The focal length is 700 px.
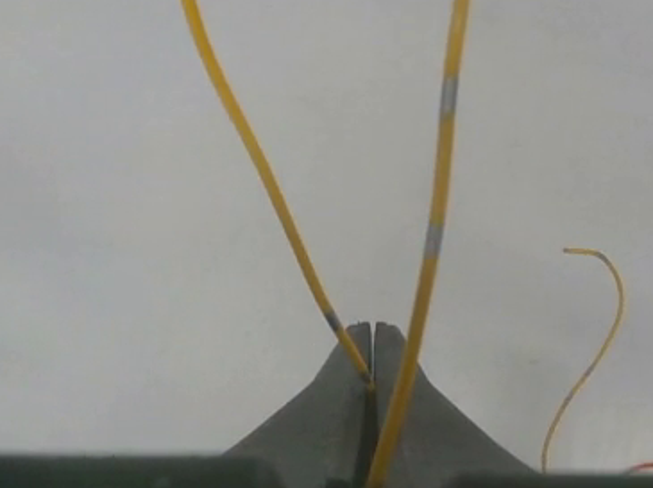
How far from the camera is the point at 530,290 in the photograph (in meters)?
0.374

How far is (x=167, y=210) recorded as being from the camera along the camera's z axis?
0.441 m

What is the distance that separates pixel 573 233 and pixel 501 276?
0.045 m

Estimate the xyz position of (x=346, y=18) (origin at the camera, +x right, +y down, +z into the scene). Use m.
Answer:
(0.014, -0.142, 0.446)

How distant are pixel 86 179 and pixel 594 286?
1.034 feet

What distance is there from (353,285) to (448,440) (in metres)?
0.312

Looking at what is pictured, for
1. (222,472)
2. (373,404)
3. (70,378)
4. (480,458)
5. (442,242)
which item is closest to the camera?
(222,472)

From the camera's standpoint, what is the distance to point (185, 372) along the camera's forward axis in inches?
16.17

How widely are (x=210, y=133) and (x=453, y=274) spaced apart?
0.177 m

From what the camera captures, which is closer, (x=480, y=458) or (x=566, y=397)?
(x=480, y=458)

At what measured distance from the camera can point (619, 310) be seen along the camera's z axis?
35.9 centimetres

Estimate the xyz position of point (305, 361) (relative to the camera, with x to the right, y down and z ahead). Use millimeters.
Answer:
(-10, 65, 394)

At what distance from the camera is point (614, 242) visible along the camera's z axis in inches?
14.55

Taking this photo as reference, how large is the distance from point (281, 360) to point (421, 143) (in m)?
0.148

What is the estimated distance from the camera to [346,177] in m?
0.417

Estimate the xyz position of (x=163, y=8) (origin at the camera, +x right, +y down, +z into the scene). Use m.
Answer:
(-0.106, -0.157, 0.481)

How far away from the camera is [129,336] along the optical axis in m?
0.425

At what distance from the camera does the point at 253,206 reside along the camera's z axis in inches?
16.83

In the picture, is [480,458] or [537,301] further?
[537,301]

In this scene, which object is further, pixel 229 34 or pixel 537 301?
pixel 229 34

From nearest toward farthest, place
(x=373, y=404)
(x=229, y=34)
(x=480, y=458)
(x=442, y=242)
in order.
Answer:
(x=480, y=458) < (x=373, y=404) < (x=442, y=242) < (x=229, y=34)

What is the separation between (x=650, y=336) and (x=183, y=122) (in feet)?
0.993

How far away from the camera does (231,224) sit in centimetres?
42.8
